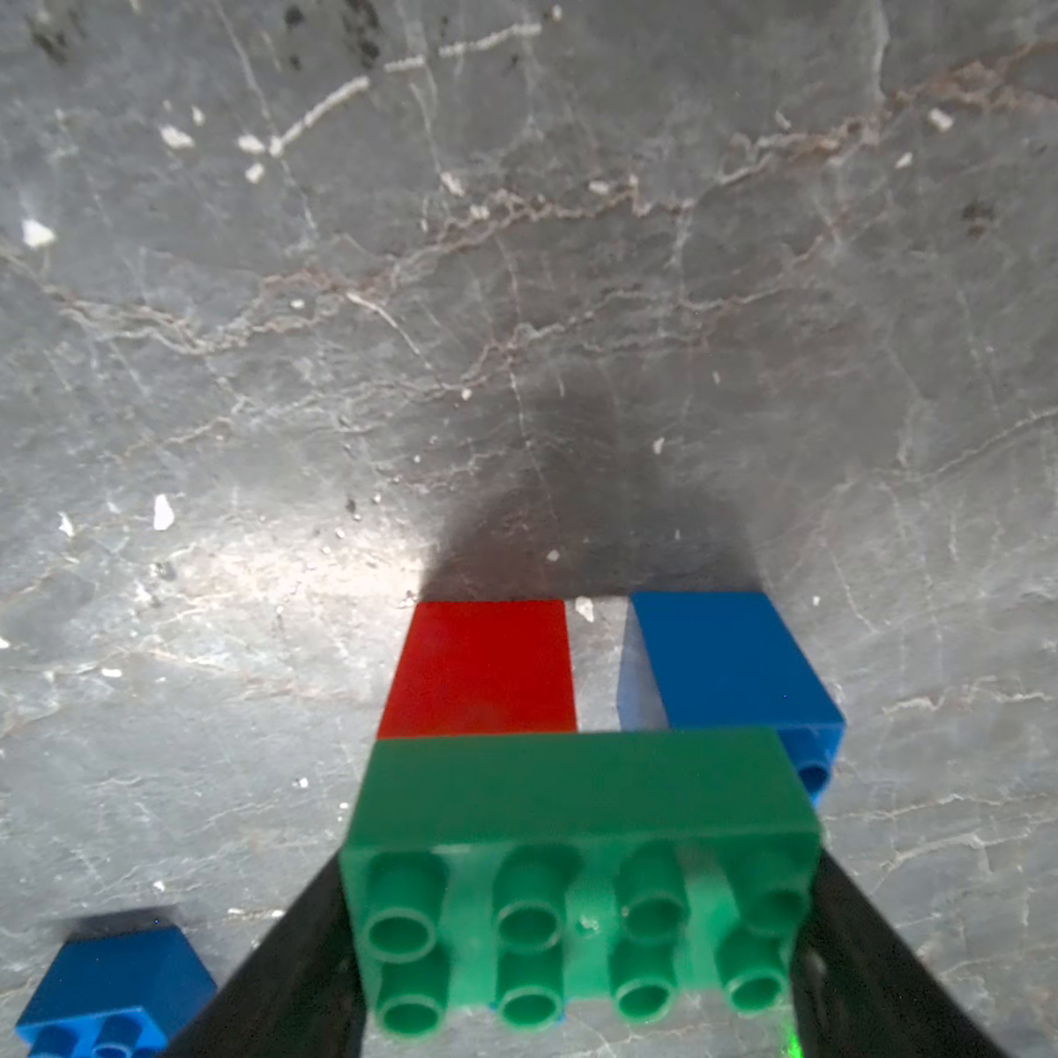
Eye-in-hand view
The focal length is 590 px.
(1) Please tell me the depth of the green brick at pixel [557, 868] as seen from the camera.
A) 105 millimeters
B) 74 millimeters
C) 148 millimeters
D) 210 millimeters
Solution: B)
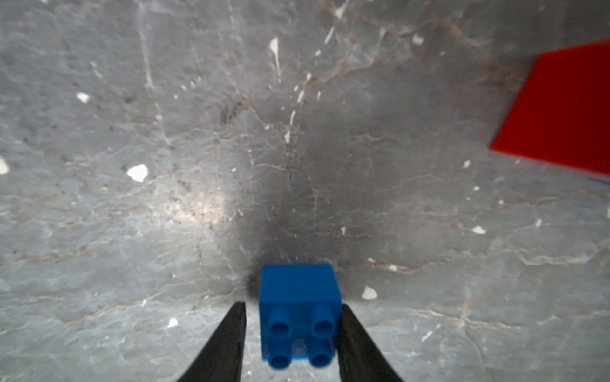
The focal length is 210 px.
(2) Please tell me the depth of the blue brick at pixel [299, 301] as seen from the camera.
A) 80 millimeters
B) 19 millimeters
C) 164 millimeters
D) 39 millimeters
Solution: A)
